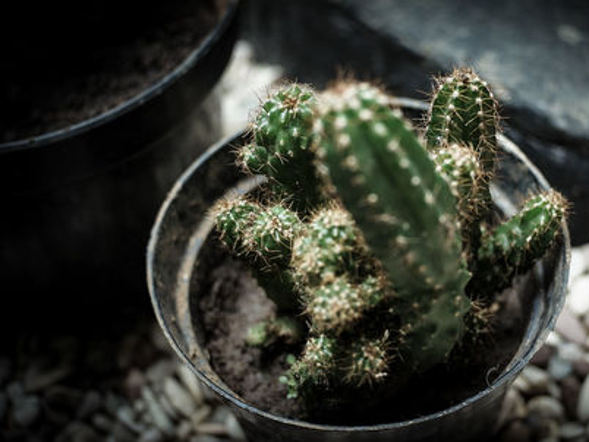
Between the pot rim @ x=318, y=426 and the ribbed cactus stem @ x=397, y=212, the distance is 6.7cm.
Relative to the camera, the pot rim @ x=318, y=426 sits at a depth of 26.9cm.
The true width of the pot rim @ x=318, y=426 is 10.8cm.
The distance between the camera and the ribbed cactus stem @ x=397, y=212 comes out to 23.7cm.
